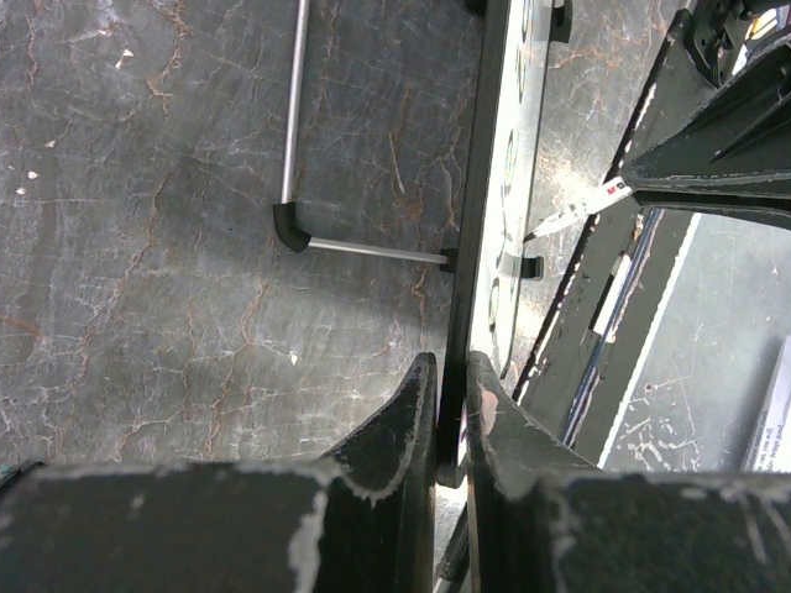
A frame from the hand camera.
How far am I from the marker at pixel <612, 192>, measured at the fingertips? Give it in m. Reply in plain English.
The gap is 0.143 m.
